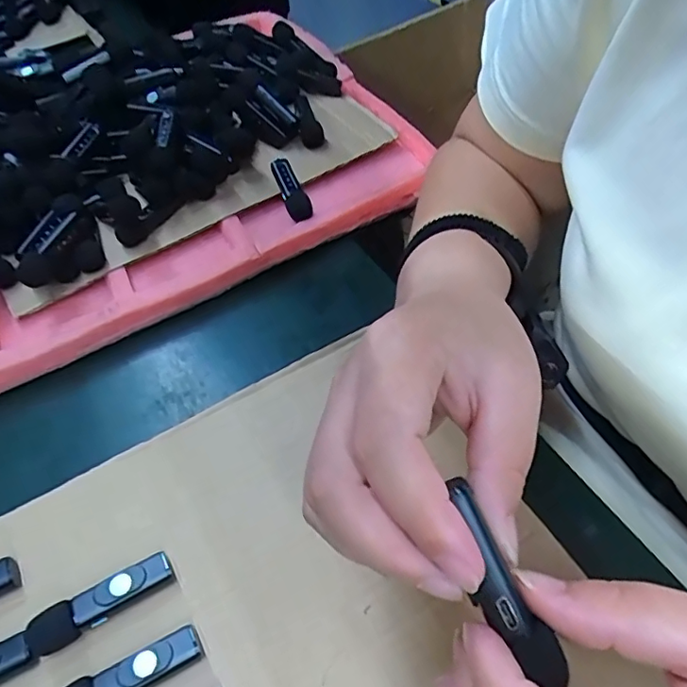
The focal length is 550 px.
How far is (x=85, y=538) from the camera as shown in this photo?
0.288 meters

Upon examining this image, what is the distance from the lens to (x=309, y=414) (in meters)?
0.325

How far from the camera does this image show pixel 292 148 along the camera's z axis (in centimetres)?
48.2

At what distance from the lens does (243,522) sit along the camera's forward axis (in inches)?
11.32

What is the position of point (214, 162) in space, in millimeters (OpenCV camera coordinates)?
(-106, -149, 453)

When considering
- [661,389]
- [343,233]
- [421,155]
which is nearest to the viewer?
[661,389]

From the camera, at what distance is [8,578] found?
26.9cm

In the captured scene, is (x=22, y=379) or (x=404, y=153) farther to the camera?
(x=404, y=153)

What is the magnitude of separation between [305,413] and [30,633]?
0.548 feet

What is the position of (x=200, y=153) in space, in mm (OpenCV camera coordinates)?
(-115, -152, 441)

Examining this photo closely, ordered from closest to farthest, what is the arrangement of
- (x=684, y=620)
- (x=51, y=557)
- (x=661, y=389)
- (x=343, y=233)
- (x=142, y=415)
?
(x=684, y=620)
(x=661, y=389)
(x=51, y=557)
(x=142, y=415)
(x=343, y=233)

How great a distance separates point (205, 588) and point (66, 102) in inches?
15.84

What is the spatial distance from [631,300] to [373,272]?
8.26 inches

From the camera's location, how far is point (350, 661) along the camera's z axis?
0.249 meters

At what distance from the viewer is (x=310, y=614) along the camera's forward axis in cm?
26.0

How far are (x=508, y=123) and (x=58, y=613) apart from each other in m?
0.338

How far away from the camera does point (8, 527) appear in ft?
0.958

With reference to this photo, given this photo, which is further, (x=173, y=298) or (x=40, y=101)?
(x=40, y=101)

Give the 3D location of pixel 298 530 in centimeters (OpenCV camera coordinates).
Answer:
(-2.3, 9.6, 28.3)

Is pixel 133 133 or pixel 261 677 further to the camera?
pixel 133 133

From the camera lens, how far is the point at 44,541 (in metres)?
0.287

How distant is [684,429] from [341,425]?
159 mm

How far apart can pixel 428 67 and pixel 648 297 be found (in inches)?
27.88
